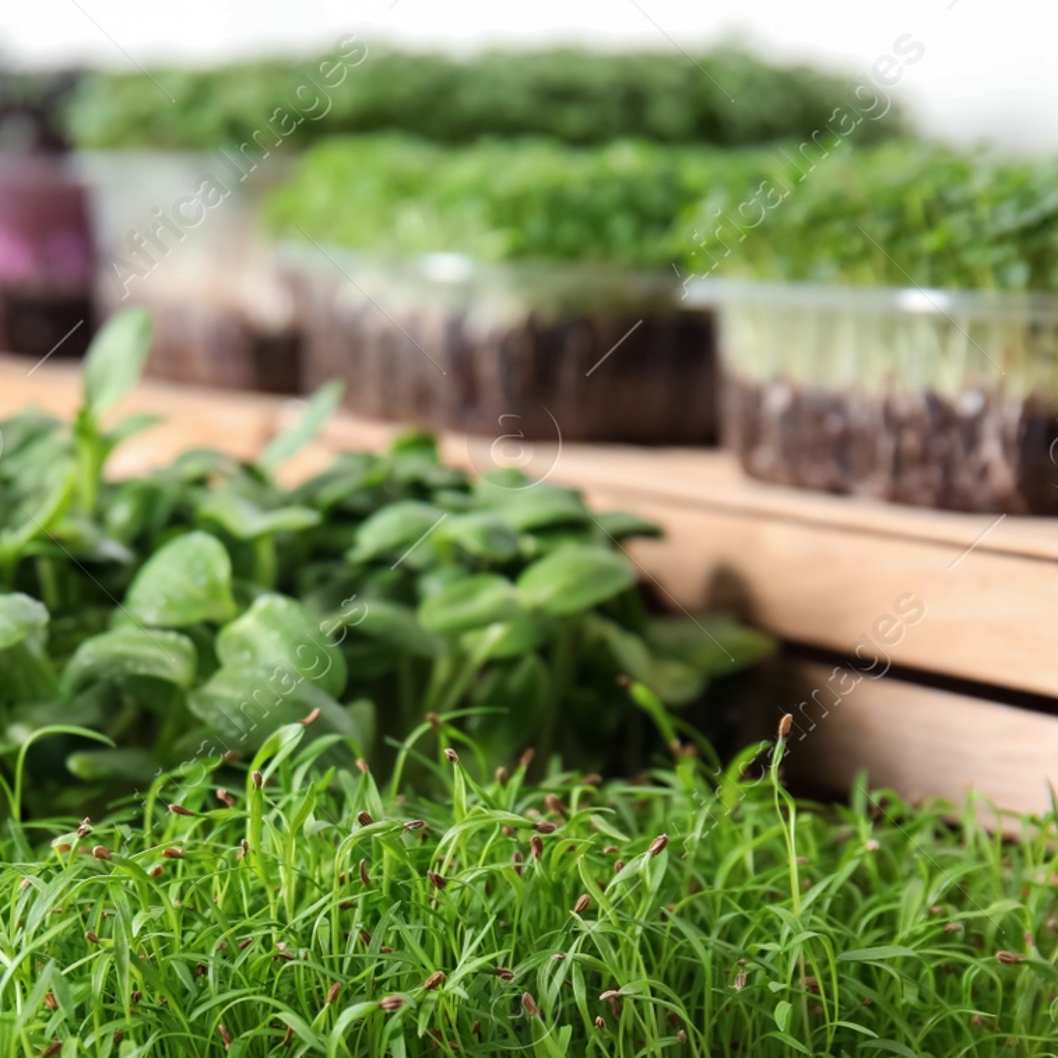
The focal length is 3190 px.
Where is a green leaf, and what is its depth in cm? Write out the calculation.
Position in the image: (263, 705)
Edges: (189, 703), (350, 714)
Size in the image = sqrt((350 - 189)**2 + (714 - 703)**2) = 161 px
Actual size ~ 2.3 cm
Depth = focal length * actual size / size in the image = 3190 * 2.3 / 161 = 45.6 cm
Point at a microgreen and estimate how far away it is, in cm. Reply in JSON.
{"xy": [484, 1005], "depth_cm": 40.5}
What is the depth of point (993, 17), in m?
0.672
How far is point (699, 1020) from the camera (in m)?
0.416
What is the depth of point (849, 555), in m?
0.519
